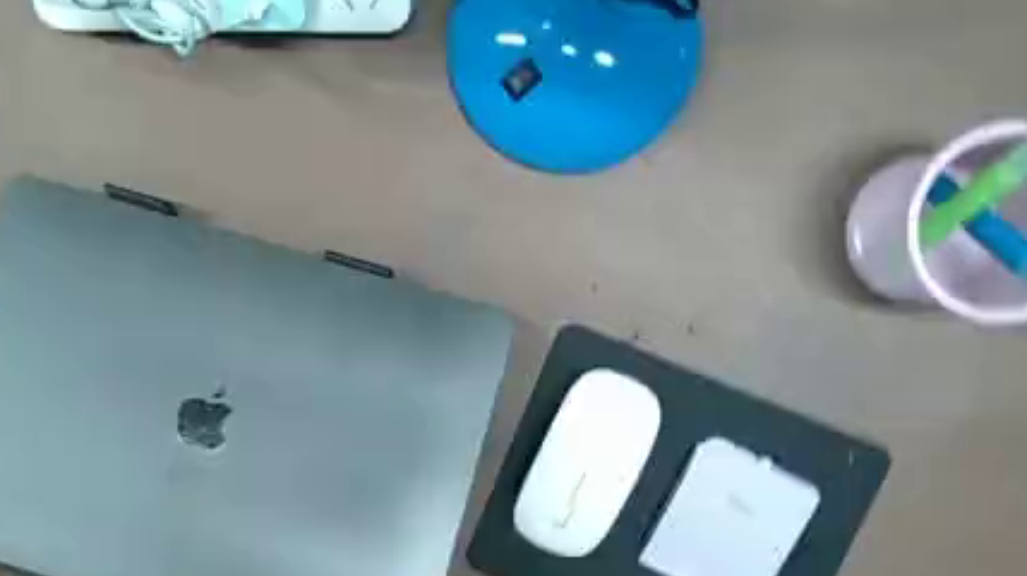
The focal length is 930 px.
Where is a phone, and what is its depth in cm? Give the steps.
Location: (725, 524)
Endpoints: (672, 494), (787, 554)
Apparent span = sqrt((787 - 672)^2 + (554 - 494)^2) = 130 px
True span: about 7.5 cm
Distance from the camera = focal length * true span / apparent span = 930 * 7.5 / 130 = 53.7 cm
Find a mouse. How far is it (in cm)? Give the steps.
Location: (584, 462)
Endpoints: (544, 551), (631, 377)
Apparent span = sqrt((631 - 544)^2 + (551 - 377)^2) = 195 px
True span: about 11.4 cm
Distance from the camera = focal length * true span / apparent span = 930 * 11.4 / 195 = 54.4 cm
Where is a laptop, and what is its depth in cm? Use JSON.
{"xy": [200, 438], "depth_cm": 51.1}
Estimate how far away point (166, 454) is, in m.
0.509
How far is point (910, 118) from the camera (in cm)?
50.5
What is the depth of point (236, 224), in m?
0.553
